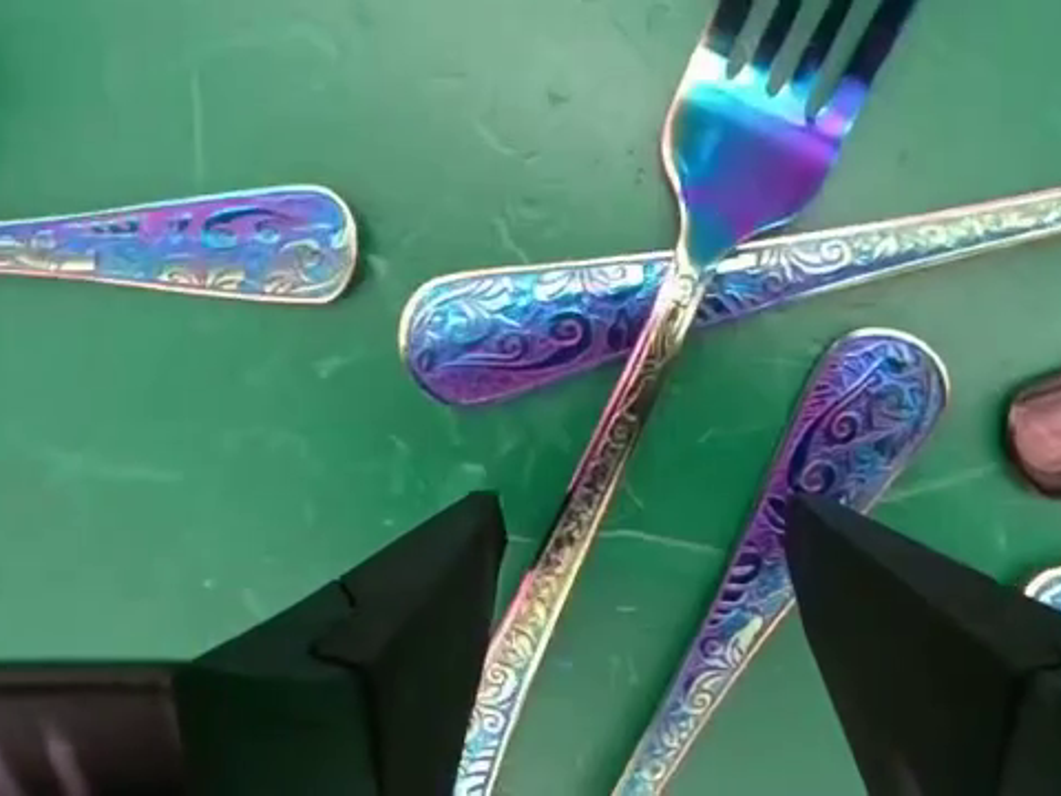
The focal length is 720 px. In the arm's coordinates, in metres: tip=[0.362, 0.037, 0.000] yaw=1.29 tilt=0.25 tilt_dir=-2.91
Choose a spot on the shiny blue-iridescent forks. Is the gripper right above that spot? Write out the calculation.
Shiny blue-iridescent forks: pixel (726, 153)
Going straight down, the gripper lands at: (649, 514)
Offset right in the picture ≈ 0.010 m
Offset up in the picture ≈ 0.054 m
Picture right, in the arm's axes = (cos(yaw), sin(yaw)) = (cos(1.29), sin(1.29)) = (0.277, 0.961)
Picture up, in the arm's axes = (-sin(yaw), cos(yaw)) = (-0.961, 0.277)
Move = offset right × picture right + offset up × picture up = 0.010 × (0.277, 0.961) + 0.054 × (-0.961, 0.277) = (-0.049, 0.025) m
New position = tip + move = (0.362, 0.037) + (-0.049, 0.025) = (0.313, 0.062) m
Distance to move = √((-0.049)² + 0.025²) = 0.055 m
Lined up (within 0.02 m)? 0.055 ≥ 0.02, so no
